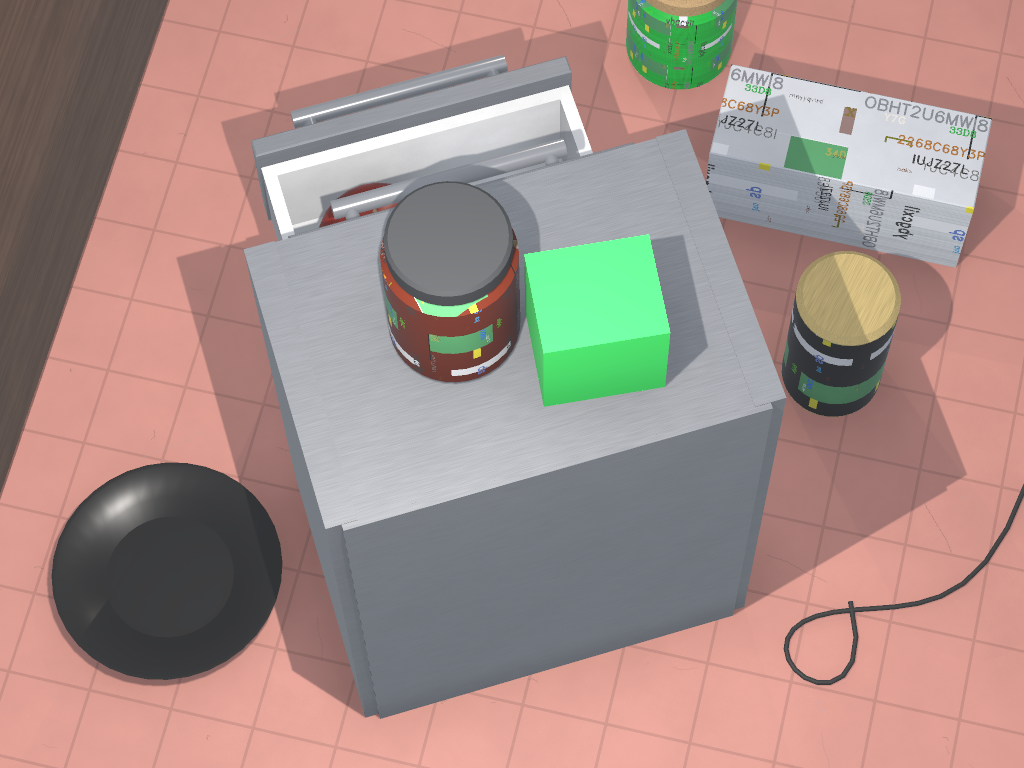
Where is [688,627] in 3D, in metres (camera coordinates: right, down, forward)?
(0.113, 0.156, 1.735)

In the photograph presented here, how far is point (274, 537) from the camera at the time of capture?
1747mm

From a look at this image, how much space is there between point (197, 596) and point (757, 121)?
0.482 m

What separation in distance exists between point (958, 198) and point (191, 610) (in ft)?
1.855

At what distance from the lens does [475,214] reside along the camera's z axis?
136.0 cm

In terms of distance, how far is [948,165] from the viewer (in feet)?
5.812

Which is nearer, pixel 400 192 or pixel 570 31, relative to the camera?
pixel 400 192

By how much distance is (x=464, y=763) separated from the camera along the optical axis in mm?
1703

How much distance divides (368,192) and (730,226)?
38.1cm

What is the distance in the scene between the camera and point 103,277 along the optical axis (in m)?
1.844

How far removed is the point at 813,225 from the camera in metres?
1.833

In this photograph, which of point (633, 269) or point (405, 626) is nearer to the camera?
point (633, 269)

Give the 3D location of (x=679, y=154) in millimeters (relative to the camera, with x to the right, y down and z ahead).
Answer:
(93, -127, 1494)

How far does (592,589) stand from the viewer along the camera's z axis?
63.40 inches

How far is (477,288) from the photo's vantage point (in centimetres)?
134.5

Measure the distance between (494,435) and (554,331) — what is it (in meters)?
0.081

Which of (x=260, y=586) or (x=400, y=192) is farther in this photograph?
(x=260, y=586)
